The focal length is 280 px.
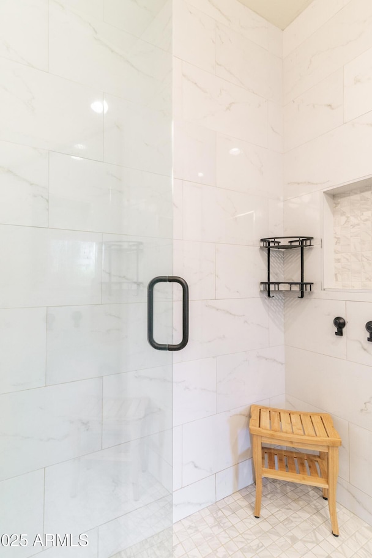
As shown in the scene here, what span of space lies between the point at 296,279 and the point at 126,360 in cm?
106

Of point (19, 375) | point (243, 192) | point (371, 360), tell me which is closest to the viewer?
point (19, 375)

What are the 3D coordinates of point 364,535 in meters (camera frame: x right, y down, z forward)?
(0.74, 1.06, 1.19)

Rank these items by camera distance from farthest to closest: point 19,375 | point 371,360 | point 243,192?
1. point 243,192
2. point 371,360
3. point 19,375

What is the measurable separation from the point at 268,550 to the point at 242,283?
110 centimetres

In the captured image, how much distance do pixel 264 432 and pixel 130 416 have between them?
643 mm

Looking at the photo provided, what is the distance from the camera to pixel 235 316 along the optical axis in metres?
1.48

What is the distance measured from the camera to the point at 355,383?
131cm

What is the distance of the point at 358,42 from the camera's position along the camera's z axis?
127cm

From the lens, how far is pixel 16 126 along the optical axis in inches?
27.9

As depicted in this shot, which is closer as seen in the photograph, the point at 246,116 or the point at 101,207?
the point at 101,207

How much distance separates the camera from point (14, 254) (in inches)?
28.5

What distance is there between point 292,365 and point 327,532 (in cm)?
70

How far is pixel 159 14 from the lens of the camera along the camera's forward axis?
41.7 inches

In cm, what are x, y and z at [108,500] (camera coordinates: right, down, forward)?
(-24, 69, 90)

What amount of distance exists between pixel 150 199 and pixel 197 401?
940mm

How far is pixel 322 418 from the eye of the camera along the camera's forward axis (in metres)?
1.37

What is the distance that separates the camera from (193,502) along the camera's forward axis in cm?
133

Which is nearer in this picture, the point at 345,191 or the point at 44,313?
the point at 44,313

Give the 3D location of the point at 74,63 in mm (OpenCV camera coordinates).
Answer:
(-317, -612, 792)

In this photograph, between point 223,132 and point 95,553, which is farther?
point 223,132

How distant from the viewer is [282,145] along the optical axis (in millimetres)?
1654

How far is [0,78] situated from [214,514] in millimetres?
1794
